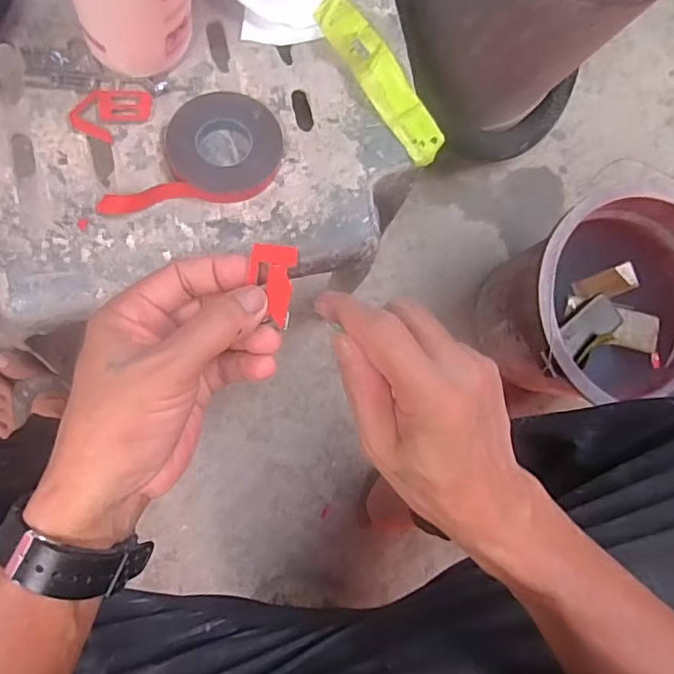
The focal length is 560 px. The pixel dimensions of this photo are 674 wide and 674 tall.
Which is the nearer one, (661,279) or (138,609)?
(138,609)

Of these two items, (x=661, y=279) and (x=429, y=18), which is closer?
(x=429, y=18)

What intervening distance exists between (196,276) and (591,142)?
2.746 ft

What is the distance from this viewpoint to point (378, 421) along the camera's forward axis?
286mm

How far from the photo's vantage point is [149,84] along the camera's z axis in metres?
0.406

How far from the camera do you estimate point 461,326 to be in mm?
868

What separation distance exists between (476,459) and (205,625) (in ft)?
0.772

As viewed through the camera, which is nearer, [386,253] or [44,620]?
[44,620]

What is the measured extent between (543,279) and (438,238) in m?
0.232

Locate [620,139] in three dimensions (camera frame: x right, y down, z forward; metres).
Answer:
(0.443, -0.315, 0.936)

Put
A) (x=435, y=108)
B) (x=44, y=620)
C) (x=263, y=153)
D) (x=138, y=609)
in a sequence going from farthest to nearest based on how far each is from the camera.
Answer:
(x=435, y=108) > (x=263, y=153) > (x=138, y=609) > (x=44, y=620)

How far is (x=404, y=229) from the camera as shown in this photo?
851 mm

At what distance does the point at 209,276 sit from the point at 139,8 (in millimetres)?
191

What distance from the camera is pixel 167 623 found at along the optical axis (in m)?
0.364

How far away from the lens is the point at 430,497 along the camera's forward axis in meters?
0.282

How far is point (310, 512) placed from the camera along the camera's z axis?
780 millimetres

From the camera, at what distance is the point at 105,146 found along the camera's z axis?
0.388 m

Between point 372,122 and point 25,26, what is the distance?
263 millimetres

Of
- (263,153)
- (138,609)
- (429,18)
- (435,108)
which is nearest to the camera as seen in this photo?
(138,609)

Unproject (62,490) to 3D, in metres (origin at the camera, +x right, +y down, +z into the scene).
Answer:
(-0.121, 0.067, 0.234)

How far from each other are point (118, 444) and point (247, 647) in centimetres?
23.3

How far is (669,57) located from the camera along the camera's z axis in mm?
984

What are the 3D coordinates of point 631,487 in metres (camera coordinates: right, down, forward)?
(0.215, 0.111, 0.439)
